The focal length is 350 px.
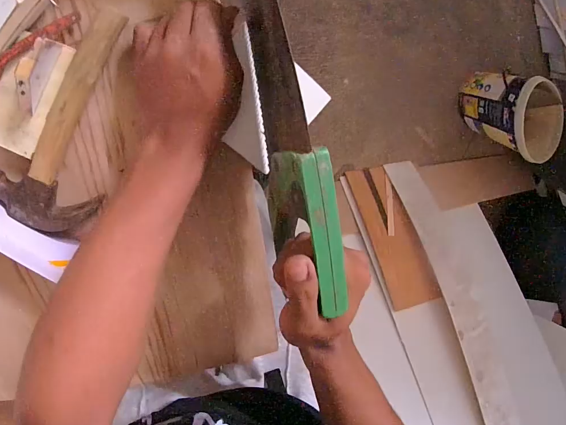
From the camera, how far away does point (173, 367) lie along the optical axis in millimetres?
433

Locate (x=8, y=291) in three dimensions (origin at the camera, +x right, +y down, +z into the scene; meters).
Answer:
(-0.334, 0.091, 0.327)

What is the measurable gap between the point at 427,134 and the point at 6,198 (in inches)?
53.24

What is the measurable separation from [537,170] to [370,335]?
3.354ft

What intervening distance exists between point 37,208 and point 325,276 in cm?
27.1

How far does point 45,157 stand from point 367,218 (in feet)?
3.545

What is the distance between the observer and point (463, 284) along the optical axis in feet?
3.492

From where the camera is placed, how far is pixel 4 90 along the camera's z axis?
0.764ft

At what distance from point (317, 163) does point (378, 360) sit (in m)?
0.950

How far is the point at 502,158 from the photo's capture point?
4.150ft

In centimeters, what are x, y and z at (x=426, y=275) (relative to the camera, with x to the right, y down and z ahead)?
(48.4, 19.7, 109.4)

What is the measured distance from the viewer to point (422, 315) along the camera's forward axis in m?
1.044

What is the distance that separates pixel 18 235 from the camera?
26.0cm

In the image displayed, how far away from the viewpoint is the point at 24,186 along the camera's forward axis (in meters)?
0.269

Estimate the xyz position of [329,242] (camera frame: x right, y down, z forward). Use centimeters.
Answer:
(3.2, 2.0, 24.0)

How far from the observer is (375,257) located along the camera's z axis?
1143mm

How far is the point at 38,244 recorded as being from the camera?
0.270m
